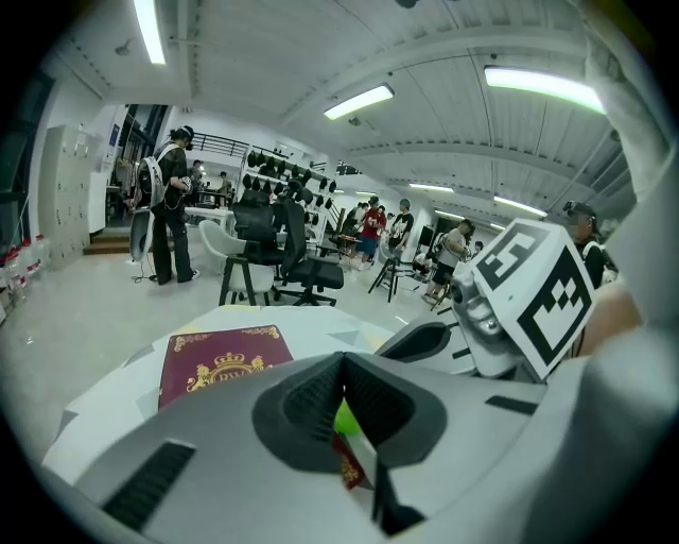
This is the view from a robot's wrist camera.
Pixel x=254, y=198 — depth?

Depth: 169.5 cm.

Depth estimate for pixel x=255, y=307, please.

33.9 cm, roughly.

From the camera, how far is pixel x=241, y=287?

89.3 cm.

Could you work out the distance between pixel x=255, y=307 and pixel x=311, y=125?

That's roughly 403.1 cm.

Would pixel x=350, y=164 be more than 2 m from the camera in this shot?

Yep

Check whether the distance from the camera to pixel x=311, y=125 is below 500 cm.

Yep

